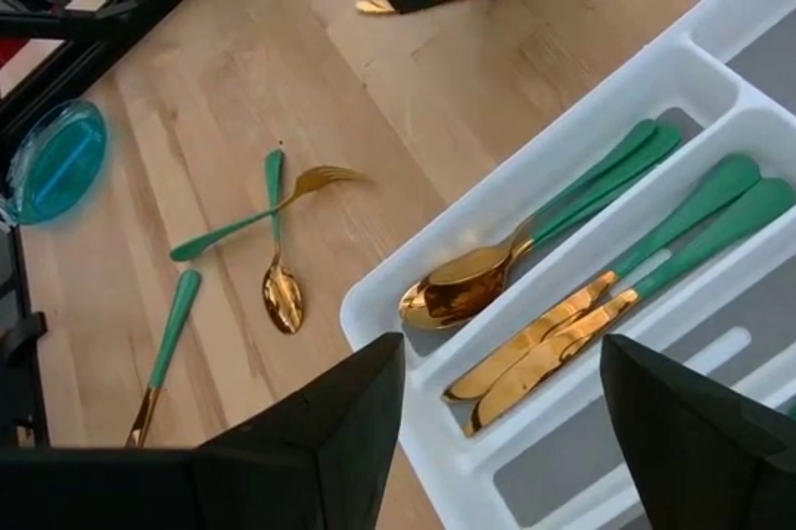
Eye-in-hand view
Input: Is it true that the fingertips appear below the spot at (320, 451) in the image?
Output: No.
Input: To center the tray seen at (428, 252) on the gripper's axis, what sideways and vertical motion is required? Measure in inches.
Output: Left 1.2 inches, down 1.6 inches.
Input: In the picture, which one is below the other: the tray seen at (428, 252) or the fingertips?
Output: The fingertips.
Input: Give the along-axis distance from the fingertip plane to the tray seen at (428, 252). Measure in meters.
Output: ~0.185 meters.
